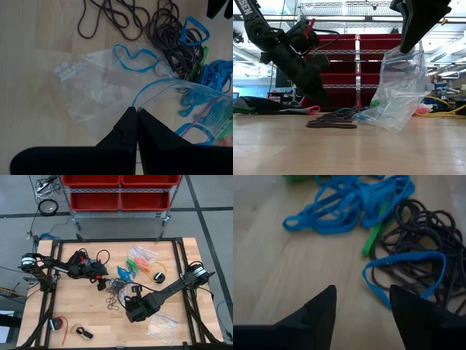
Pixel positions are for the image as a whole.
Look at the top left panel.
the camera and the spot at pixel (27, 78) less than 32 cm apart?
Yes
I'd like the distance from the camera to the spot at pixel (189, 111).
Approximately 26.8 cm.
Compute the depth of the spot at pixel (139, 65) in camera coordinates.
Its depth is about 23.5 cm.
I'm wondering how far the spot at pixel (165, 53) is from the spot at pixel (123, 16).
I'd say 8.6 cm.
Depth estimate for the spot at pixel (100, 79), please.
21.7 cm from the camera.
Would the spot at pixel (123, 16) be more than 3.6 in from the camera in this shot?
Yes
